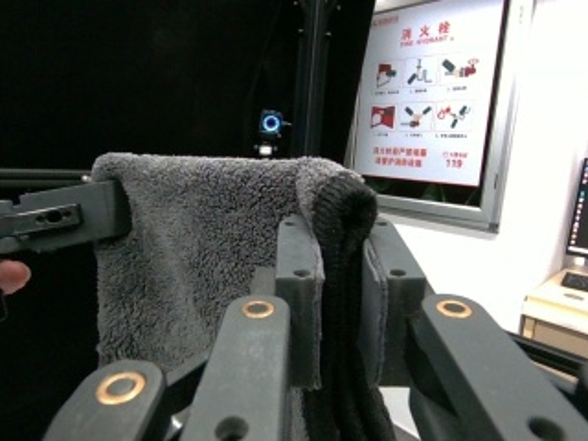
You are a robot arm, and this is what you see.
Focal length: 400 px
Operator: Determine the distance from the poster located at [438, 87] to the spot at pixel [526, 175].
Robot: Around 0.40 m, point to point.
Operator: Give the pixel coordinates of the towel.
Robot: [342, 221]
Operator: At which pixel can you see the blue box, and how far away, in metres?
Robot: I can't answer that: there isn't a blue box in the photo.
